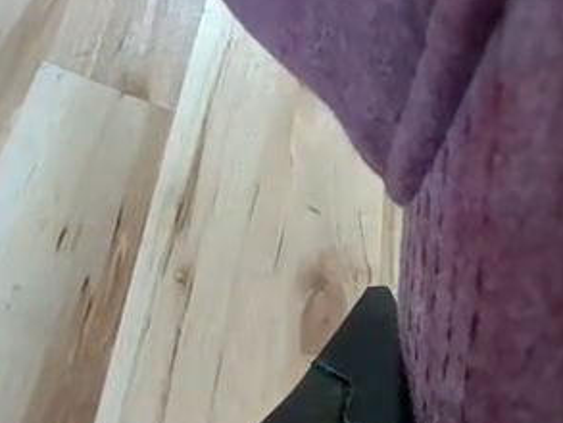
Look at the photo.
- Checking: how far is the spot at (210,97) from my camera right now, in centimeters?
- It's 23.7 centimeters away.
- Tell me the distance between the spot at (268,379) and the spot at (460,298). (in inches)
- They're about 5.8 inches apart.
